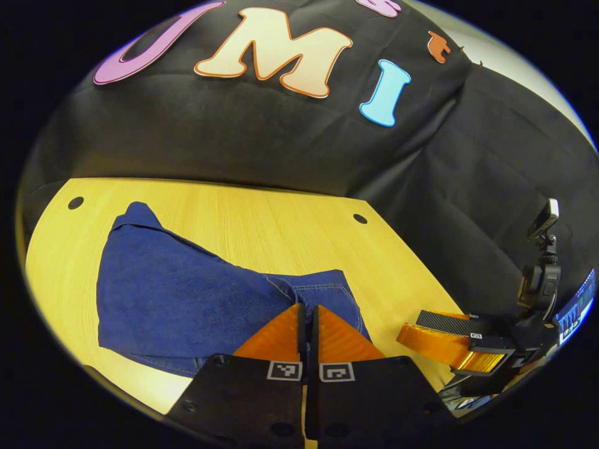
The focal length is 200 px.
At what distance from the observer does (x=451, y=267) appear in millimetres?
672

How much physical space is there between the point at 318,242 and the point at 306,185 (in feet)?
0.731

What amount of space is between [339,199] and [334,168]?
0.179 metres

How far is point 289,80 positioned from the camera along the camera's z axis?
0.351 m

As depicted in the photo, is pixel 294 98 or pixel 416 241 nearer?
pixel 294 98

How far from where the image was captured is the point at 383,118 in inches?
20.36

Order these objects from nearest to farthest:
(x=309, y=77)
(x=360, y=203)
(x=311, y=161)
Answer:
1. (x=309, y=77)
2. (x=311, y=161)
3. (x=360, y=203)

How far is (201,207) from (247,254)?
177mm

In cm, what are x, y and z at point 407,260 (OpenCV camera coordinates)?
(34.4, 13.3, 56.4)

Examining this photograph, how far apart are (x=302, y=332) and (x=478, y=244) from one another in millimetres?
892

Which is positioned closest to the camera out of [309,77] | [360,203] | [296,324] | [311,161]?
[296,324]

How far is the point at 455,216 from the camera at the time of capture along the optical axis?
2.180ft

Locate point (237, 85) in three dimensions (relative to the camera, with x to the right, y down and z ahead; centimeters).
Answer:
(-13.8, -33.3, 30.7)

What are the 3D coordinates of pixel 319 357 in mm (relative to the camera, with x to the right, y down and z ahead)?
(8, 74, 77)

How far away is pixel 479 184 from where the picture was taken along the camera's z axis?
0.565m

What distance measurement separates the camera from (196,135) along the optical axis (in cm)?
36.7

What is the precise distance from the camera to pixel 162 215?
356 mm

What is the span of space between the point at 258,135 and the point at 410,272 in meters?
0.597

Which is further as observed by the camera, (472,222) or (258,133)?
(472,222)

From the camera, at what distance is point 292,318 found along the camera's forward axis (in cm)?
12.2

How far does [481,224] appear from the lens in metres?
0.573

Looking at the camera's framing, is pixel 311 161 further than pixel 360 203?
No

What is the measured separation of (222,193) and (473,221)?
940 millimetres
